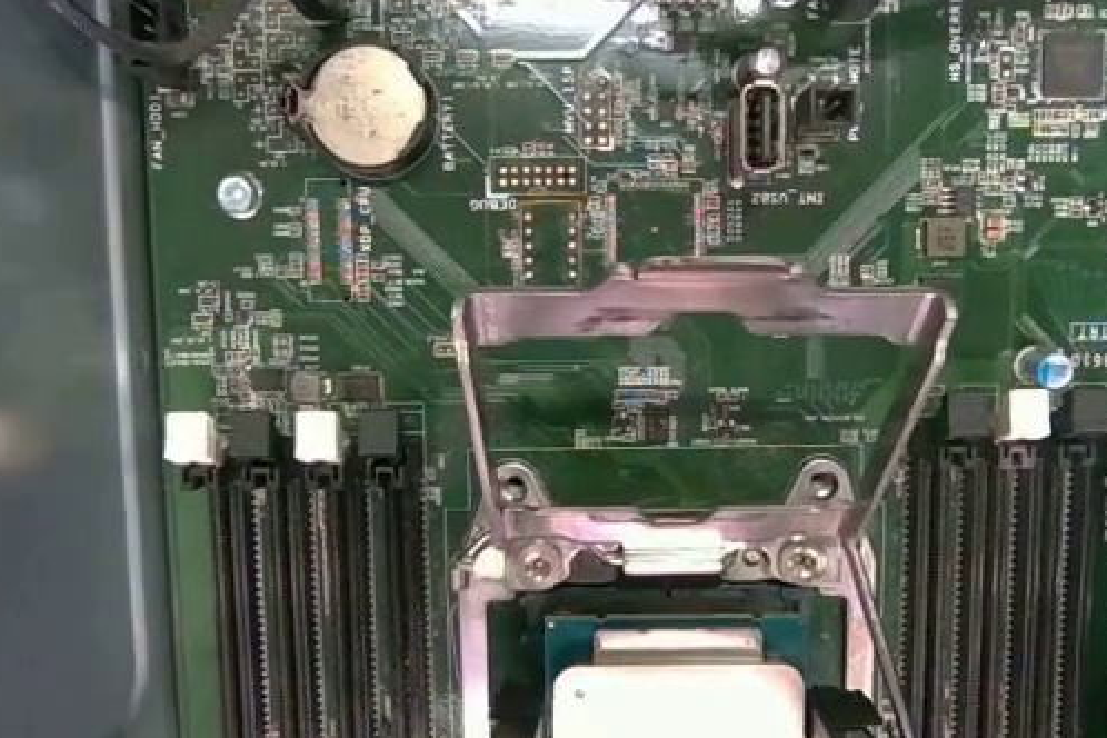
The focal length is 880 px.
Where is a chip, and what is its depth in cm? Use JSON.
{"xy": [1072, 56], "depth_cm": 15.5}
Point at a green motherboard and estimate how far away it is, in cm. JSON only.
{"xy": [1092, 158], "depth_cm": 15.7}
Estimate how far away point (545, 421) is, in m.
0.16
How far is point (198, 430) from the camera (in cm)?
13.9
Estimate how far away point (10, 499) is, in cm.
12.1
